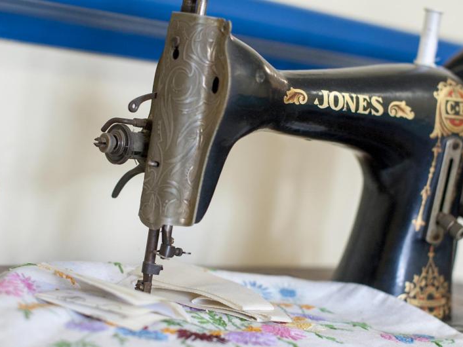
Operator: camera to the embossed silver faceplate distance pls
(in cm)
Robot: 82.2
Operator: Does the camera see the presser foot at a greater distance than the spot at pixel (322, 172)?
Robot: No
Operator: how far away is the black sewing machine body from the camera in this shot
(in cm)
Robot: 91.2
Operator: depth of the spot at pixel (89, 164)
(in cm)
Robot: 105.6
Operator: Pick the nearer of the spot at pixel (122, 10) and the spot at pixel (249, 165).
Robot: spot at pixel (122, 10)
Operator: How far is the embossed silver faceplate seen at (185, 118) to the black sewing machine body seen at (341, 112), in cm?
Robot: 14.3
